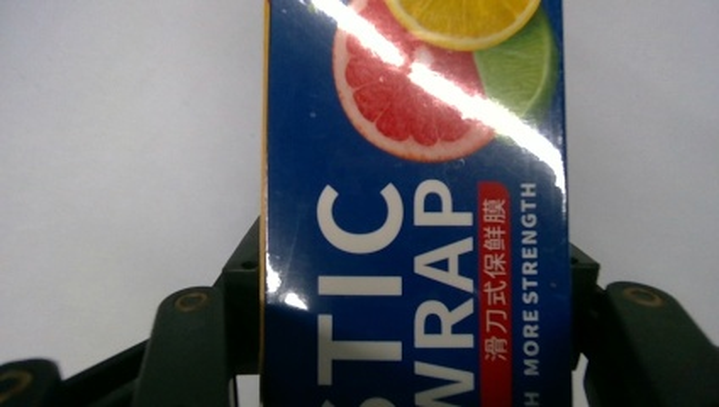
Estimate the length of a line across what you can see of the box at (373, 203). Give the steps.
Physical size ≈ 4.7 cm
Endpoints: (261, 203), (567, 203)
Size in pixels = 567 - 261 = 306 px
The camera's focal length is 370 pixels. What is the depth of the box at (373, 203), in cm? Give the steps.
Distance from the camera = focal length · physical size / size in pixels = 370 · 4.7 / 306 = 5.7 cm
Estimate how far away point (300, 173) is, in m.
0.057
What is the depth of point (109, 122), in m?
0.134
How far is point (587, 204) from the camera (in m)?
0.132
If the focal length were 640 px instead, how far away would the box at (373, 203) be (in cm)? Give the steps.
Distance from the camera = focal length · physical size / size in pixels = 640 · 4.7 / 306 = 9.8 cm
